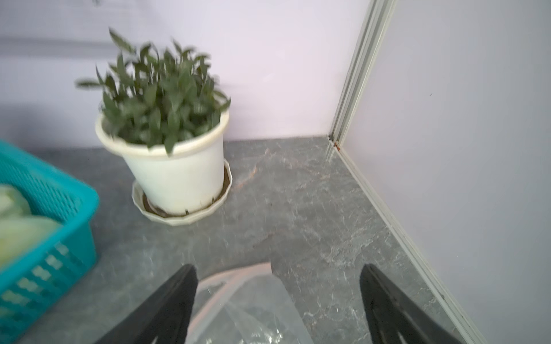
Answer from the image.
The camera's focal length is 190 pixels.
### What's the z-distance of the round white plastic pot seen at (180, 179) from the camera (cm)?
27.0cm.

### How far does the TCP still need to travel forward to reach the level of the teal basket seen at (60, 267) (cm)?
8.1cm.

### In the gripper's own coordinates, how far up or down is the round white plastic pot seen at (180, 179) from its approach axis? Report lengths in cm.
Down: 4.7cm.

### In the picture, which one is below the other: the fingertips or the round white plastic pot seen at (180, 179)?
The fingertips.

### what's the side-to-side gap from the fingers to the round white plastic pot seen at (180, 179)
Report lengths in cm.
Left: 13.6cm.

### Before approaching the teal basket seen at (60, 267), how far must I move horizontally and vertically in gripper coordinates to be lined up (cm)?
Left: 24.3cm; down: 10.1cm.

